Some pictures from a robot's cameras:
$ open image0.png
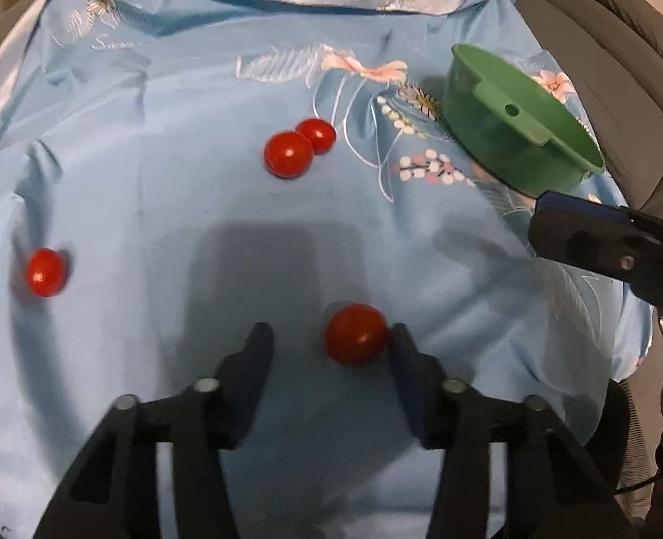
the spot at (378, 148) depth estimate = 19.1 centimeters
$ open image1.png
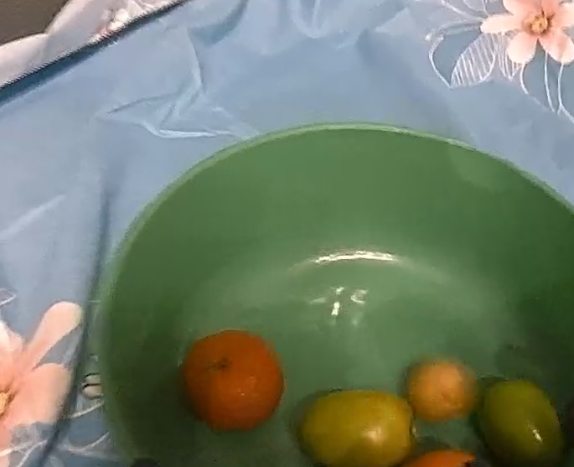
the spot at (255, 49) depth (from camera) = 46.3 centimeters
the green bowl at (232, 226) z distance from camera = 23.0 centimeters
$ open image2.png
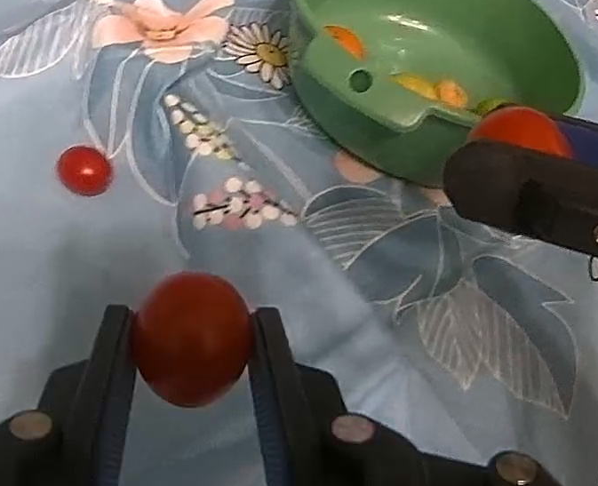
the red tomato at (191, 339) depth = 10.3 centimeters
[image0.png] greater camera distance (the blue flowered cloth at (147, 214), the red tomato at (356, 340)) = The blue flowered cloth
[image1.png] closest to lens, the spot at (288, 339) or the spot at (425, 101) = The spot at (288, 339)
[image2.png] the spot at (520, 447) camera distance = 23.9 centimeters
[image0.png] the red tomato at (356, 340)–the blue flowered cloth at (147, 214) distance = 13.9 centimeters
